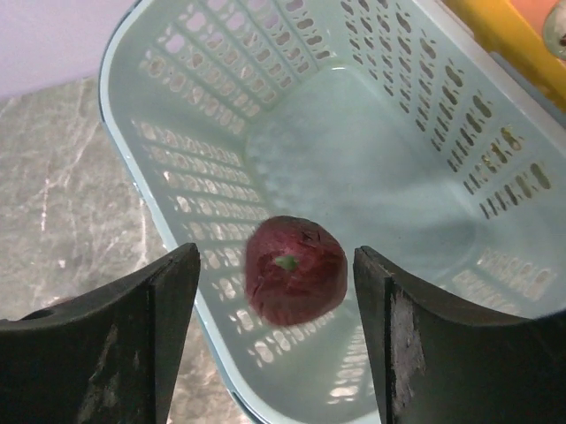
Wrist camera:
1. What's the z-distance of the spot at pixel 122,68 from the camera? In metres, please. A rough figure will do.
roughly 0.24 metres
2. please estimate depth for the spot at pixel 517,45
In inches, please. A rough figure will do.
roughly 6 inches
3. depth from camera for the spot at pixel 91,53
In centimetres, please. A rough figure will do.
roughly 45 centimetres
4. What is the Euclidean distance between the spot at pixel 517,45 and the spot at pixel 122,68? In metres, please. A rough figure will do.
roughly 0.24 metres
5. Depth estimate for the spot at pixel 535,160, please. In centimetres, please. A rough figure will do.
roughly 16 centimetres
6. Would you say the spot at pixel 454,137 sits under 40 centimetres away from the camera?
yes
